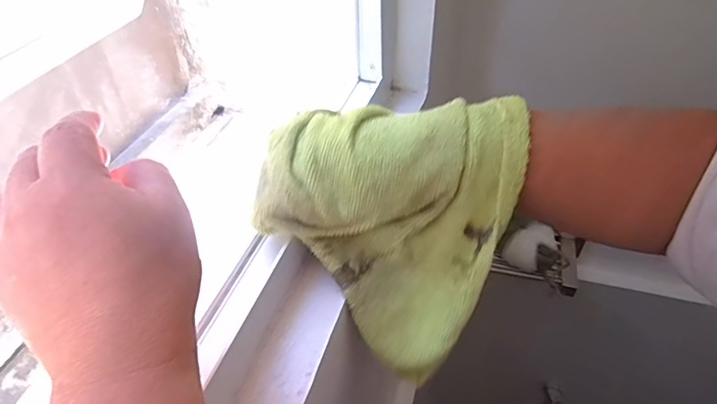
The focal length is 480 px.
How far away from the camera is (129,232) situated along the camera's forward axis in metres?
0.176

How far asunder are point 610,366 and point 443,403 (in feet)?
1.893

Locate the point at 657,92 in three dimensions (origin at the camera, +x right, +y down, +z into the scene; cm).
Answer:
(60.3, -22.1, 96.1)

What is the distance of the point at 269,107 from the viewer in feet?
9.248

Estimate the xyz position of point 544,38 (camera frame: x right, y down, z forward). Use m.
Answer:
(0.394, -0.347, 1.011)

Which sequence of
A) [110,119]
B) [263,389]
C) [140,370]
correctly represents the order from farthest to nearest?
[110,119], [263,389], [140,370]

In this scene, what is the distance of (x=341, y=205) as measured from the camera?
281 mm

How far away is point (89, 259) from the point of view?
17.1 centimetres

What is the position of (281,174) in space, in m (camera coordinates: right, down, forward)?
(-0.045, -0.016, 0.278)

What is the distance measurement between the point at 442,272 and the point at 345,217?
83 millimetres

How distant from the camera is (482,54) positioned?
1102 millimetres

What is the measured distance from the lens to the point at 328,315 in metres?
0.302

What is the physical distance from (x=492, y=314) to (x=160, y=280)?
1.470 meters

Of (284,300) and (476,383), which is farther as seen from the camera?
(476,383)

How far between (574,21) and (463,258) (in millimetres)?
823

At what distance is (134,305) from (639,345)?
143.0 cm

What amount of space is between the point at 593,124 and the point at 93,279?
267mm

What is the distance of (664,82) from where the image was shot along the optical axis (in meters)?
0.935

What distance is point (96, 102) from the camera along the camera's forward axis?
2.469 metres

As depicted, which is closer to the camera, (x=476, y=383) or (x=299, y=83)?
(x=476, y=383)

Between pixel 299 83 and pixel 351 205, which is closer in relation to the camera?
pixel 351 205

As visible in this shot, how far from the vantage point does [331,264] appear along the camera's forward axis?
12.02 inches

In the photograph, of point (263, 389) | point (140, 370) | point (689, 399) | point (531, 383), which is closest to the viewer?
point (140, 370)
